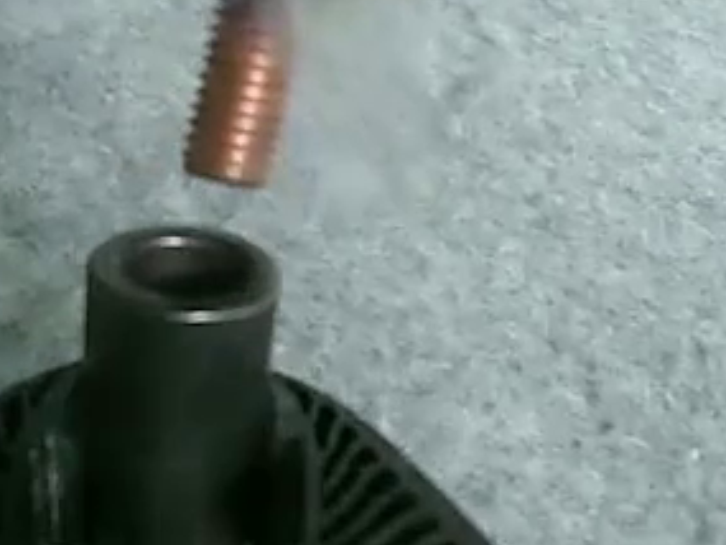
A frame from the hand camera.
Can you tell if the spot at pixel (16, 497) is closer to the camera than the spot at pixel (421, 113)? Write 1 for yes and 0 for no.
1
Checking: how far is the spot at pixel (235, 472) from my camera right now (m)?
0.113 m.
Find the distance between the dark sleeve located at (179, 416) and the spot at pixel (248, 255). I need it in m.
0.018 m.
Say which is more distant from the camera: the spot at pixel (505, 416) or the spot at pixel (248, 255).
The spot at pixel (505, 416).
